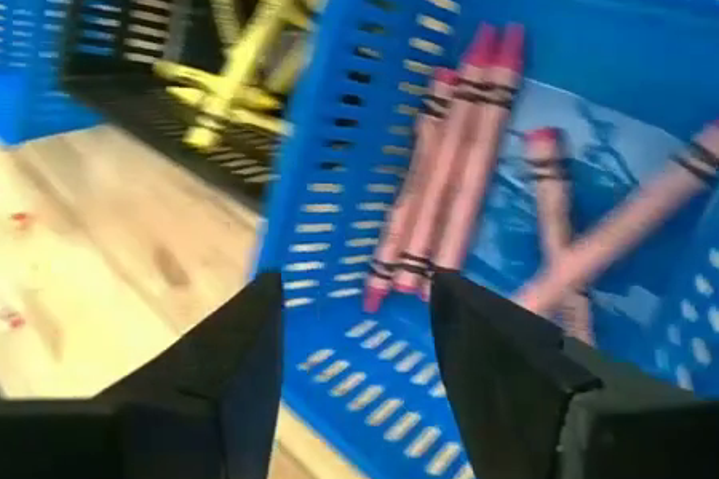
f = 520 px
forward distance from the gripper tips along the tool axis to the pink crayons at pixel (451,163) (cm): 6.3
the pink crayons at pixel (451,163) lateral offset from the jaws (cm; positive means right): 3.2
